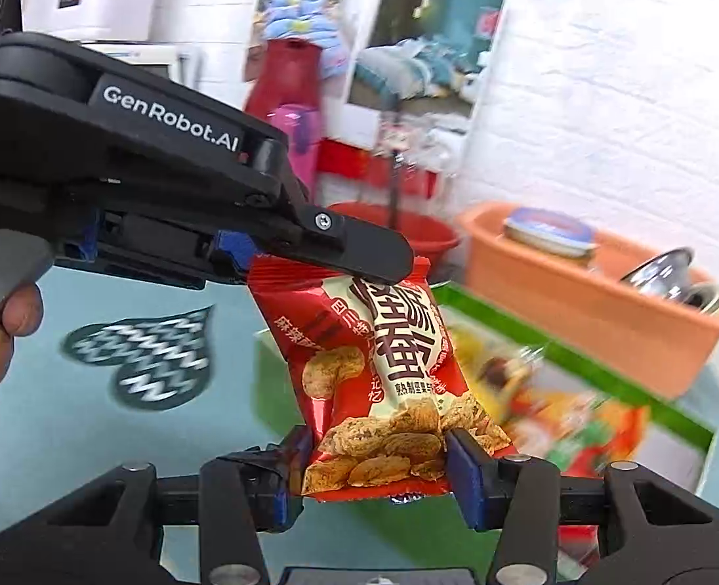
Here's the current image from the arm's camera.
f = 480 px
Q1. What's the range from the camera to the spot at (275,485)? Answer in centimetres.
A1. Estimated at 8.8 cm.

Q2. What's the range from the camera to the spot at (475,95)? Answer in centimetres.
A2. Estimated at 61.2 cm.

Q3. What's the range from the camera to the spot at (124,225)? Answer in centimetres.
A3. Estimated at 14.0 cm.

